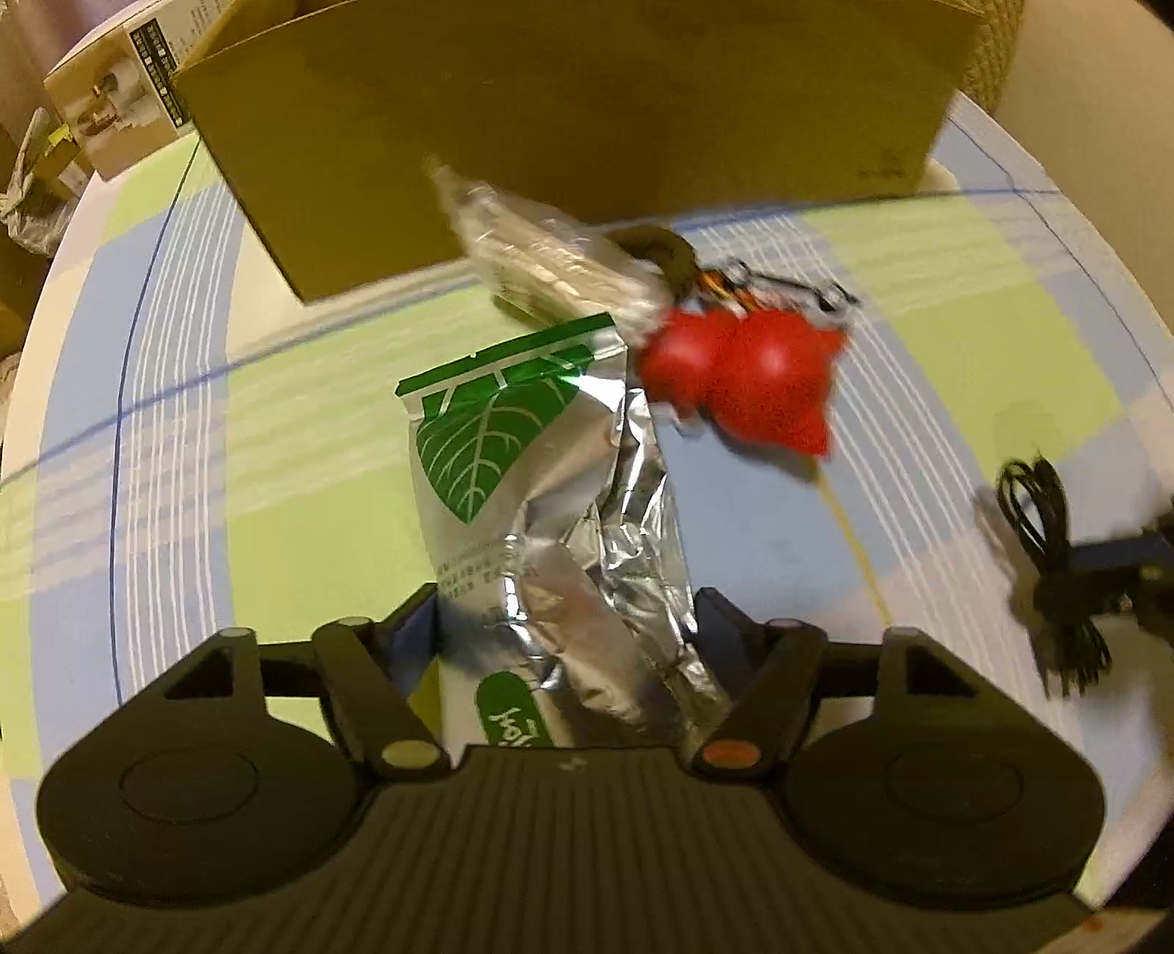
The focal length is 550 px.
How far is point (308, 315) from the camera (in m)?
0.22
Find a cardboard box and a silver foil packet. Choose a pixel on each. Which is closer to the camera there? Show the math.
Cardboard box: pixel (605, 111), depth ≈ 16.9 cm
Silver foil packet: pixel (544, 498), depth ≈ 13.0 cm
Compare the depths: 13.0 < 16.9
Answer: silver foil packet
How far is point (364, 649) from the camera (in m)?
0.09
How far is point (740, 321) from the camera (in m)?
0.16
